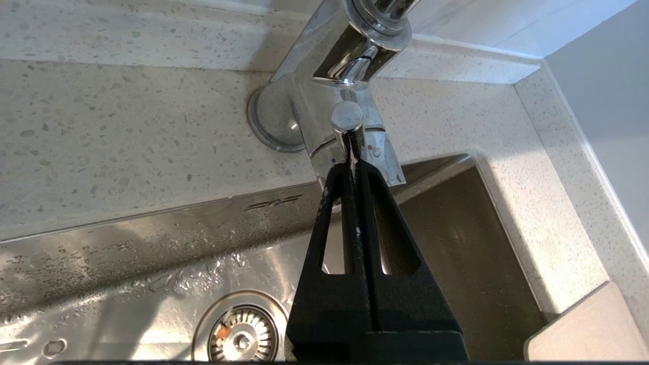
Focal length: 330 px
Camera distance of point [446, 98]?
39.1 cm
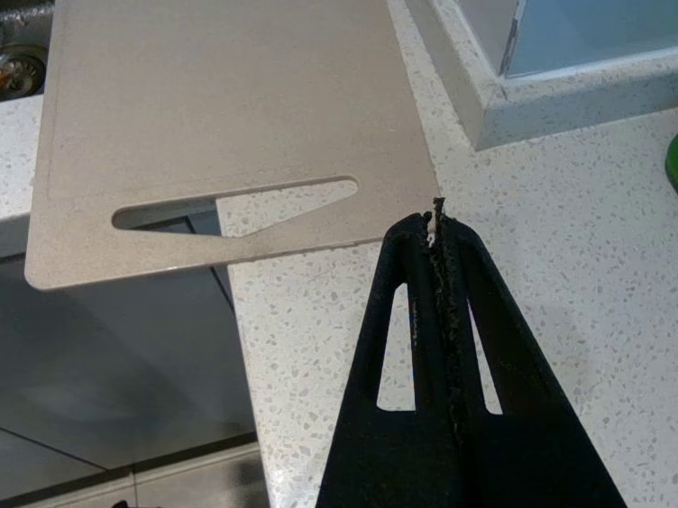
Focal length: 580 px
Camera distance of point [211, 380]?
73.7 cm
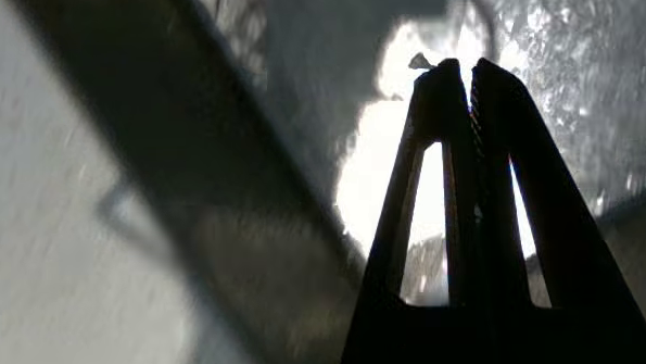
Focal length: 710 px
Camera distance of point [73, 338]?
33.4 cm
